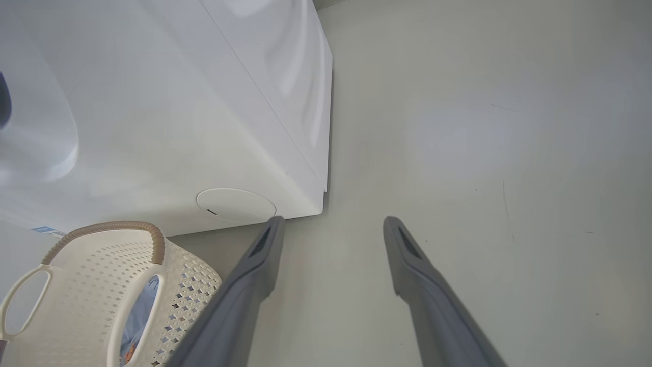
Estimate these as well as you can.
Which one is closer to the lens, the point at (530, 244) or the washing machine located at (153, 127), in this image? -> The washing machine located at (153, 127).
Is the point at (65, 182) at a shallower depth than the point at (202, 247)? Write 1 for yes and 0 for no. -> 1
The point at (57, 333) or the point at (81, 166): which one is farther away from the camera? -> The point at (57, 333).
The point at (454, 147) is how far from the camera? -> 36.0 cm.
